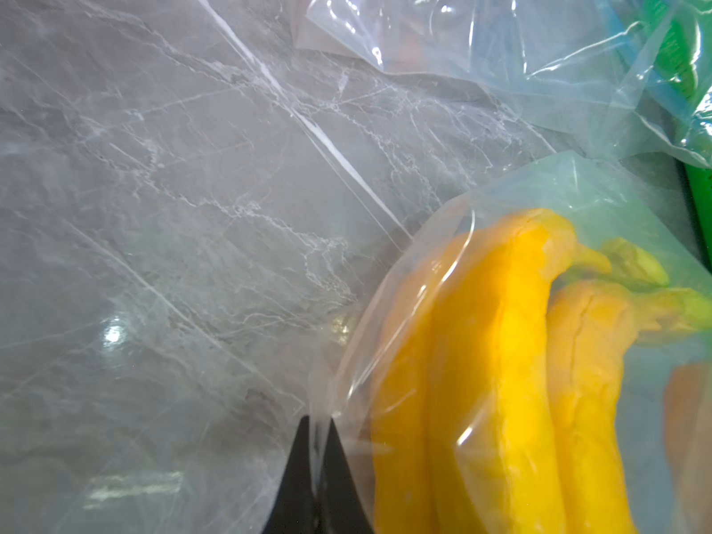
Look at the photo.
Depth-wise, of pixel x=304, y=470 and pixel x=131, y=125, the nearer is pixel x=304, y=470.
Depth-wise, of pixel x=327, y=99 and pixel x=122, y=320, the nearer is pixel x=122, y=320.
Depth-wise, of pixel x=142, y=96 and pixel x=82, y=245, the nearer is pixel x=82, y=245.
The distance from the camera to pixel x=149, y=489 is 11 centimeters.
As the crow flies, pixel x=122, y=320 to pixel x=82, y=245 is 4 centimeters.
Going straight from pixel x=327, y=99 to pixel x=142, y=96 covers 10 centimeters.
